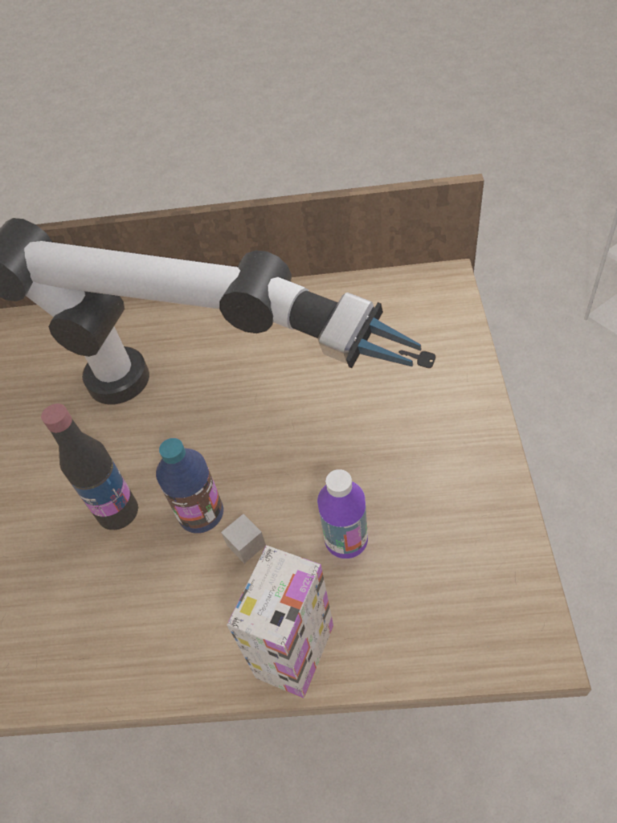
Query: what is distance between the bottle at pixel (343,515) and the key at pixel (421,358)
A. 13.9 centimetres B. 22.5 centimetres
Result: B. 22.5 centimetres
Query: What is the distance between the camera and the cube at pixel (243,538)?
A. 143.7 centimetres B. 88.9 centimetres C. 55.0 centimetres D. 232.2 centimetres
Result: B. 88.9 centimetres
Query: So how far away from us is the key at pixel (421,358) in this picture?
A. 44.4 centimetres B. 87.1 centimetres
Result: B. 87.1 centimetres
Query: please estimate depth for pixel (350,165)
A. 257.7 centimetres B. 166.1 centimetres C. 620.5 centimetres D. 399.9 centimetres
Result: A. 257.7 centimetres
Query: Please give distance of the cube at pixel (243,538) from pixel (350,165).
A. 313.6 centimetres B. 202.4 centimetres C. 485.9 centimetres D. 752.8 centimetres
Result: B. 202.4 centimetres
Query: When you look at this picture and think about how far things are from the camera, which would you say is nearer, the bottle at pixel (343,515) or pixel (53,378)?
A. pixel (53,378) B. the bottle at pixel (343,515)
Result: B. the bottle at pixel (343,515)
